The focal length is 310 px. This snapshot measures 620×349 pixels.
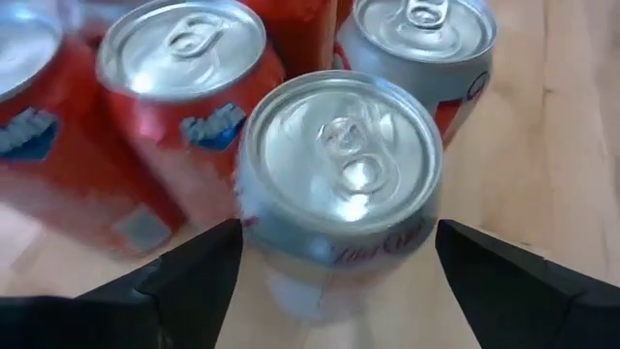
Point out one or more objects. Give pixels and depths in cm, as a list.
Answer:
- silver can (339,184): 8.5 cm

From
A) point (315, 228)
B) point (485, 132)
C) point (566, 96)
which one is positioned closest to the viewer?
point (315, 228)

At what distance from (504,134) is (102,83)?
0.275 metres

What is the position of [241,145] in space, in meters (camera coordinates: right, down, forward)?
(-0.021, -0.009, 0.093)

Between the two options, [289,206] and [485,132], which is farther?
[485,132]

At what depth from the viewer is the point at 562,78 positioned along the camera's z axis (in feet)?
0.976

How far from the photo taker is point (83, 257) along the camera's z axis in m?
0.191

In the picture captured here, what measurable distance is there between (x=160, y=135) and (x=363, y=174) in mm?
71

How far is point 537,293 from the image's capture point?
65 mm

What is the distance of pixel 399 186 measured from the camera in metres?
0.086

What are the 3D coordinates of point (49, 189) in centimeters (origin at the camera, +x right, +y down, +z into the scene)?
(-10.2, 0.5, 12.0)

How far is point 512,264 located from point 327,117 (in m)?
0.061

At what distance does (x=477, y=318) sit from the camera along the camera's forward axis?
0.085 metres

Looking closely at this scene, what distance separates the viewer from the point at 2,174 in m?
0.108

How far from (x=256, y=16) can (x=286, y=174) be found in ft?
0.236

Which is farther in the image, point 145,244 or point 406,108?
point 145,244

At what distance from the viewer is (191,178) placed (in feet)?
0.424

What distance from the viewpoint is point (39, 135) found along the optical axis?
10.3 cm
